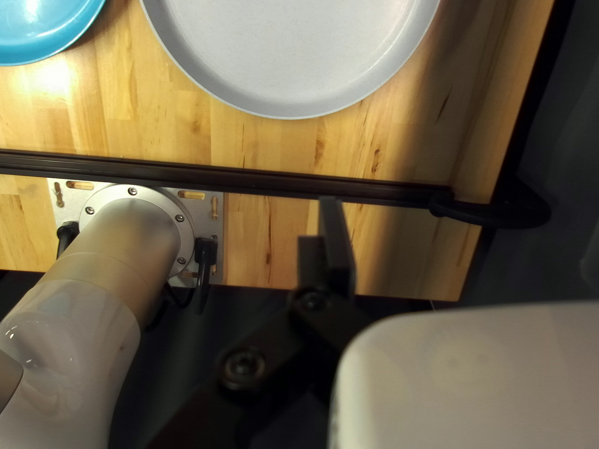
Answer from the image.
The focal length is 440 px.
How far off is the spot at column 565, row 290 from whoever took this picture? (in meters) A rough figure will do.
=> 0.45 m
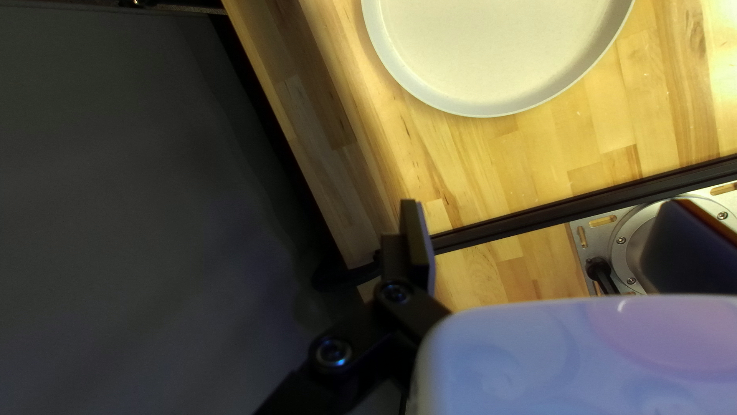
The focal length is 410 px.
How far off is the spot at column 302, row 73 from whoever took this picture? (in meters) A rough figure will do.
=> 0.47 m
